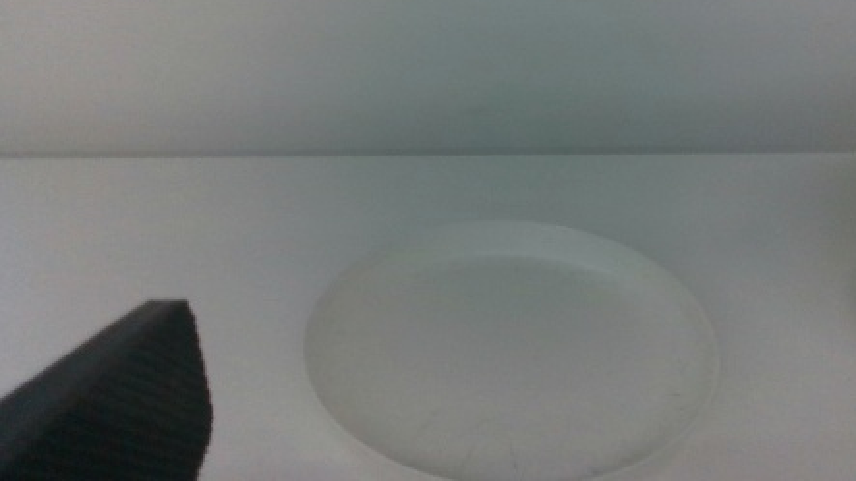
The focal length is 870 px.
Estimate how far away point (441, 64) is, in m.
0.626
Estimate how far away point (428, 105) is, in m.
0.640
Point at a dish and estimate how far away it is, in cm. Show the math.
Position in the image: (513, 344)
Endpoints: (306, 351), (715, 351)
Span in pixels = 715 - 306 = 409 px
Actual span ≈ 18.6 cm
Distance = focal length × actual span / span in pixels = 870 × 18.6 / 409 = 39.6 cm
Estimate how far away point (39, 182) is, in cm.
53.7
